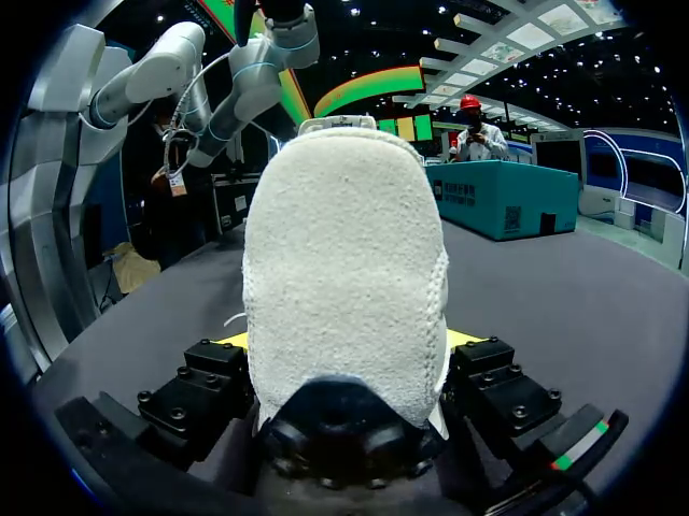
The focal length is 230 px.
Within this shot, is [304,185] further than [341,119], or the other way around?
[341,119]

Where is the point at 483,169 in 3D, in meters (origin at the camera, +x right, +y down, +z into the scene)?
(0.246, -0.142, 0.348)

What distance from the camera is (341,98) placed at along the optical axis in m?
6.372

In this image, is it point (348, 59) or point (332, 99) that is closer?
point (348, 59)

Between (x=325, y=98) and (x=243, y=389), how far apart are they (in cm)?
824.6

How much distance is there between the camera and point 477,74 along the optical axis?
15.995ft

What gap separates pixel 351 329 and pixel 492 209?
396 millimetres

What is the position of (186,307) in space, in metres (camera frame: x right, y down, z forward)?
(-0.186, 0.070, 0.206)

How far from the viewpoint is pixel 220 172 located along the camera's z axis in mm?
1806

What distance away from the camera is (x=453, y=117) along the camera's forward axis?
6182mm

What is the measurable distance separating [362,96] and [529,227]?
25.035 ft

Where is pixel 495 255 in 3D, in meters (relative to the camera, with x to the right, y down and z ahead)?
(0.216, 0.012, 0.288)

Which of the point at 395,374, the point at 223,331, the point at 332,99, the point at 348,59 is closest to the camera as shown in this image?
the point at 395,374

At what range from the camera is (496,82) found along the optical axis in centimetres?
485.9

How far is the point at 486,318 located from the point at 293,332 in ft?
0.564

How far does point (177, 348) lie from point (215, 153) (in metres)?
0.646

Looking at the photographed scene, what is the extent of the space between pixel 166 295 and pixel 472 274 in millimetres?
399

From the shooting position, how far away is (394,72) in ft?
18.167

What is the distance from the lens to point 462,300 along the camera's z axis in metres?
0.193

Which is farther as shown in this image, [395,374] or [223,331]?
[223,331]

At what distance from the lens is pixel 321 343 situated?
0.050 meters

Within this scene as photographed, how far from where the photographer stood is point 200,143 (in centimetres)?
53.0

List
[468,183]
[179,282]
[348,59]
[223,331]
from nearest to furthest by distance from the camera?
[223,331]
[179,282]
[468,183]
[348,59]
